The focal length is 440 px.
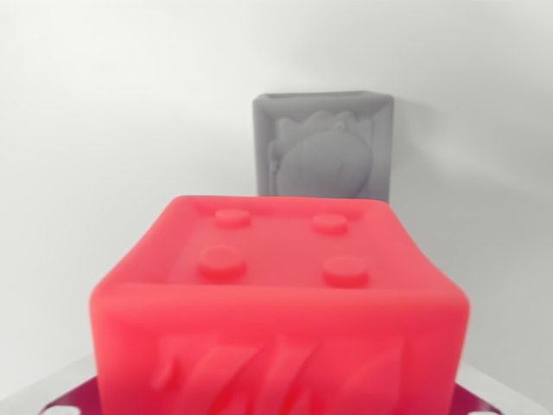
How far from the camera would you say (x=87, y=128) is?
0.731ft

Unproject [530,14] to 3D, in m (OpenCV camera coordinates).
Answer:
(0.116, -0.091, 0.207)

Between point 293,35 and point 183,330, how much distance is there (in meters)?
0.18

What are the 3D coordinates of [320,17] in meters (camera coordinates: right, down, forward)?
(0.017, -0.090, 0.207)

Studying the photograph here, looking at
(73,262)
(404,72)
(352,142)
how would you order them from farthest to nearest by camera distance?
(73,262), (404,72), (352,142)

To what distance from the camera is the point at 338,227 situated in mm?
91

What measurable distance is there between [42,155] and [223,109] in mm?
96

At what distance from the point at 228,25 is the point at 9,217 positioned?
15.4 cm

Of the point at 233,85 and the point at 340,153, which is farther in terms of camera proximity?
the point at 233,85

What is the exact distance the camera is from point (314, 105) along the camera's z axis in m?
0.17

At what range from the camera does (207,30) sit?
209 millimetres

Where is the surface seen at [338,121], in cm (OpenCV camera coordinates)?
(2.1, -3.4, 17.0)

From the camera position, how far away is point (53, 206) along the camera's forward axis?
0.769 feet

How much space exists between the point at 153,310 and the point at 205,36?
0.18m

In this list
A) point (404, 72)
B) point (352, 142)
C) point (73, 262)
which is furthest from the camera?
point (73, 262)

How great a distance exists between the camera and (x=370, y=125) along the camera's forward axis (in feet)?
0.56

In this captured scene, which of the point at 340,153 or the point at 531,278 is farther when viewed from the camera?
the point at 531,278

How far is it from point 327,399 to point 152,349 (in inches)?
1.14

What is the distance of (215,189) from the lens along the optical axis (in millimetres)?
231

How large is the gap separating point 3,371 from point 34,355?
2.4cm

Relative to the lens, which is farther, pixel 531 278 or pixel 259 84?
pixel 531 278

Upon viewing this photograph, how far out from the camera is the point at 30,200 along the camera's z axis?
233 mm

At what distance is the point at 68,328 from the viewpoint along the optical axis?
0.26 meters
